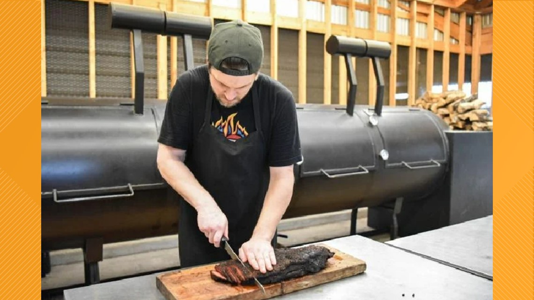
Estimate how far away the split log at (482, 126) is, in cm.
451.6
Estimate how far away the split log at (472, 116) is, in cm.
457.8
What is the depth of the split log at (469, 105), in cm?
470.3
